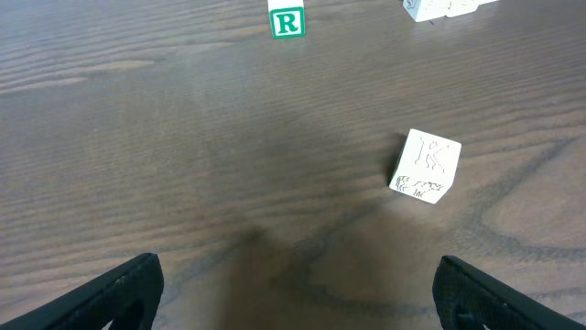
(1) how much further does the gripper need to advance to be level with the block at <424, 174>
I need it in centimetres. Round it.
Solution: about 8 cm
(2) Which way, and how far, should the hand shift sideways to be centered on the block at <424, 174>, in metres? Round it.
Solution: right: 0.07 m
